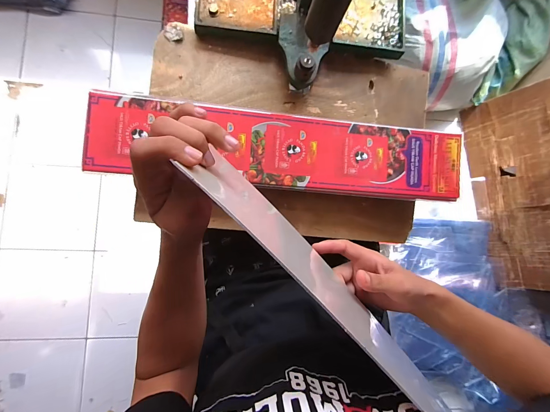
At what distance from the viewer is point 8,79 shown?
44.06 inches

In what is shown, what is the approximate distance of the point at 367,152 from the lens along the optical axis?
1.470 ft

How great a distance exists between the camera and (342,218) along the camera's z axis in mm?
487

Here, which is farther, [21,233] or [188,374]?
[21,233]

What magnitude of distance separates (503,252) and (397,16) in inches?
49.77

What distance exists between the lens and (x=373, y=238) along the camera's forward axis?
1.665ft

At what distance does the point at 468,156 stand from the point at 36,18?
1952 mm

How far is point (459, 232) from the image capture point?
1256 millimetres

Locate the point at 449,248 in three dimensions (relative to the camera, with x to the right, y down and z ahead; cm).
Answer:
(77.7, 18.8, 124.4)

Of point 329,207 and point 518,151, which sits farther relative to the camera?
point 518,151

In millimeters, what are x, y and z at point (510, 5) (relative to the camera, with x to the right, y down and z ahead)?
(1034, -879, 1223)

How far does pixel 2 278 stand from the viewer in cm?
108.1

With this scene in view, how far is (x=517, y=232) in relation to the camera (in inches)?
48.27

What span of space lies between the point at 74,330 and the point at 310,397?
1.203 m

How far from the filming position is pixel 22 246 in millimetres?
1091

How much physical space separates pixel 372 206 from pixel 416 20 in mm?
937

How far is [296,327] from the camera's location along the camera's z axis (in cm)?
42.2

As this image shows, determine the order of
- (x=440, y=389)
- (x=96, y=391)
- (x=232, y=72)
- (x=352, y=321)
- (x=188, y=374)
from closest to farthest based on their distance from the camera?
(x=352, y=321)
(x=188, y=374)
(x=232, y=72)
(x=96, y=391)
(x=440, y=389)

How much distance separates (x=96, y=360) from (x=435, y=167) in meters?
1.374

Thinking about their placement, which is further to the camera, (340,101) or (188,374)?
(340,101)

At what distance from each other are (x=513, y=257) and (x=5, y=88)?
2.260m

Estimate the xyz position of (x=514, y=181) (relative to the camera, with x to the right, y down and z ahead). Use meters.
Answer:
(1.034, -0.104, 1.203)

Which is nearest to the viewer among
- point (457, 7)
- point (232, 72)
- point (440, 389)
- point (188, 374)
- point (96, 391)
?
point (188, 374)
